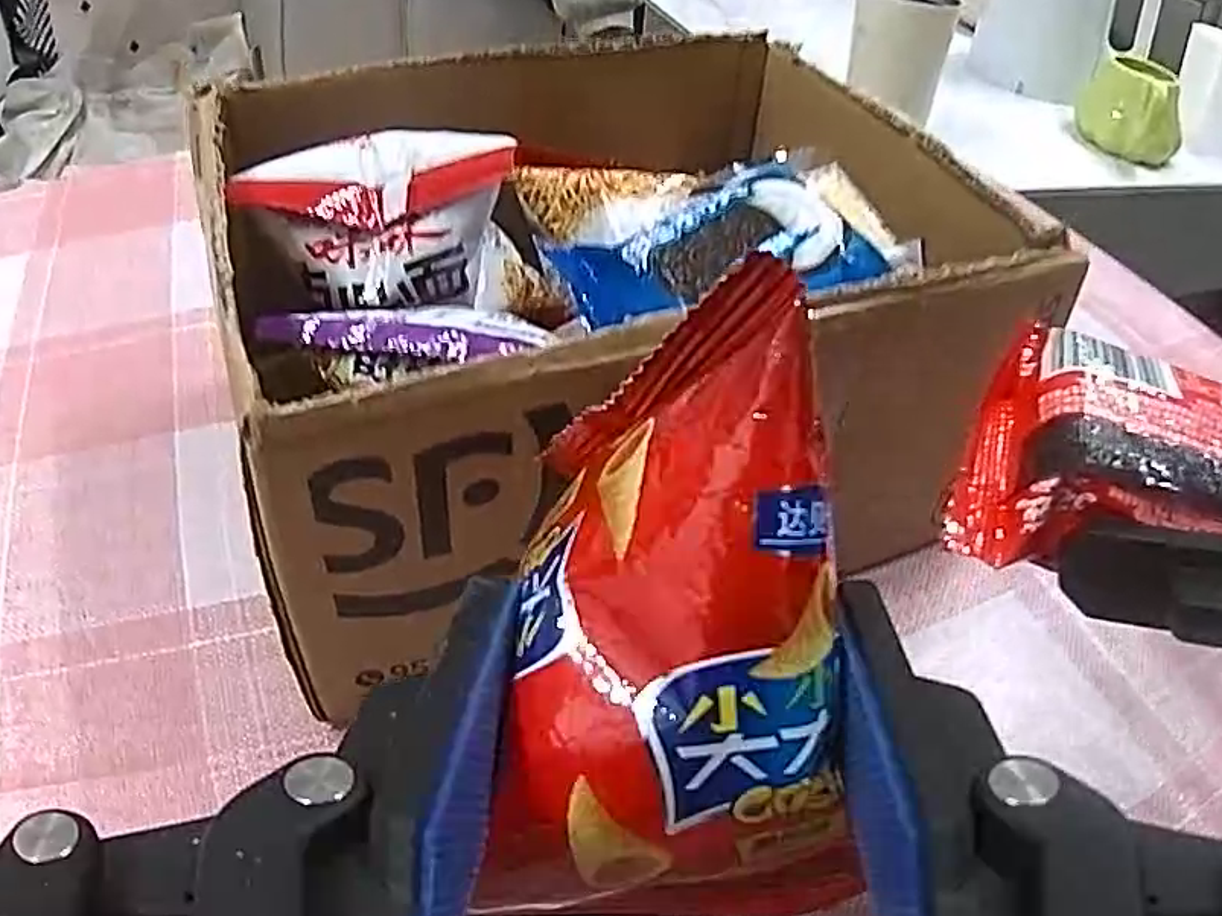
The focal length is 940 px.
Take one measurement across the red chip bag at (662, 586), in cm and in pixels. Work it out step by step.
True size: about 3.8 cm
Edges: (521, 586), (833, 586)
Apparent size = 833 - 521 = 312 px
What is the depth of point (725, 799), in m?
0.096
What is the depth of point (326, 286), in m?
0.241
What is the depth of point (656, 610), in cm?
10.1
